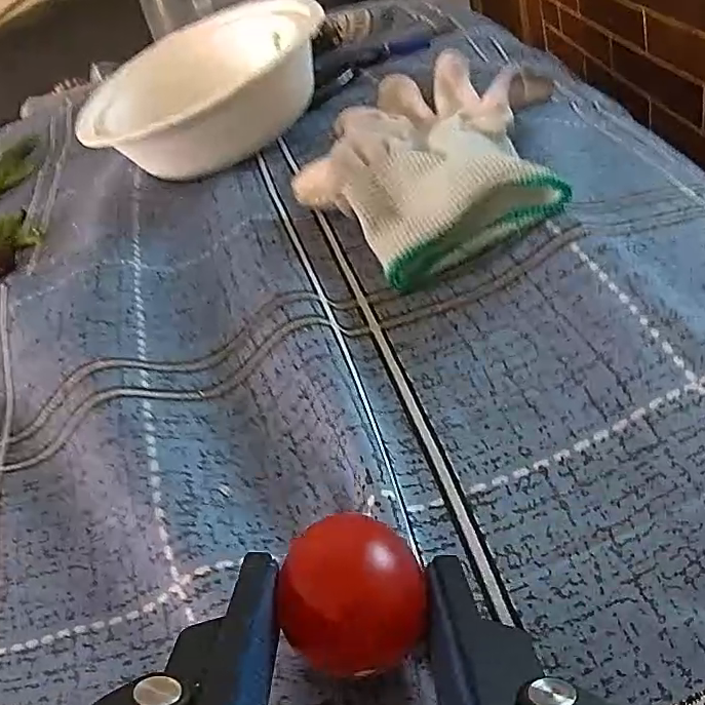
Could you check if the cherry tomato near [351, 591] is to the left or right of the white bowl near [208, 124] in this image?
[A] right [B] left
A
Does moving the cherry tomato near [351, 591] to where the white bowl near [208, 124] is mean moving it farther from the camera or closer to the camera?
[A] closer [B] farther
B
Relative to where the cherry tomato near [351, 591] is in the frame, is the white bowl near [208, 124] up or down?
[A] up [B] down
A
